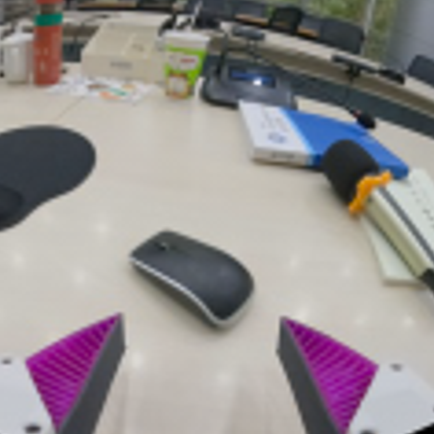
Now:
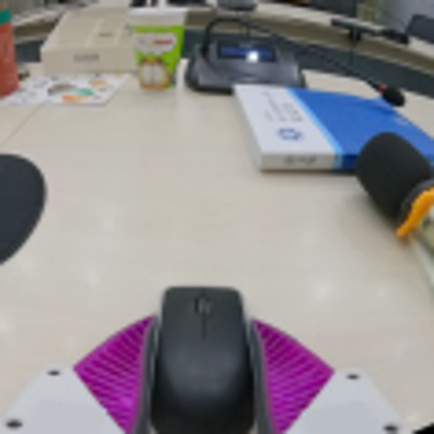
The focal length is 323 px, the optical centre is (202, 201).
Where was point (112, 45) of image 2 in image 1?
[143, 58]
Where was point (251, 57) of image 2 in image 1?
[256, 81]
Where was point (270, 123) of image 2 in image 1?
[263, 129]
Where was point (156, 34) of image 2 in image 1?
[184, 55]
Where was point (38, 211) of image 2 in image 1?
[90, 167]
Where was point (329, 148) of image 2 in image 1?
[304, 150]
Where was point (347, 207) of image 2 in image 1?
[314, 192]
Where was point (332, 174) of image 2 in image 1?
[306, 169]
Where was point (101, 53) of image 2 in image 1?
[133, 62]
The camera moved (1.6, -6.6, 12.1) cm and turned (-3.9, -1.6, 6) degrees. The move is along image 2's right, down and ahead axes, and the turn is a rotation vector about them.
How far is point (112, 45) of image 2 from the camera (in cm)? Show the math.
Same point in image 1: (143, 58)
Lens distortion: too large to triangulate
Depth by eye ≈ 54.0 cm
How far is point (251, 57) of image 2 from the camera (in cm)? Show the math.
Same point in image 1: (256, 81)
Lens distortion: too large to triangulate
Depth by eye ≈ 52.3 cm
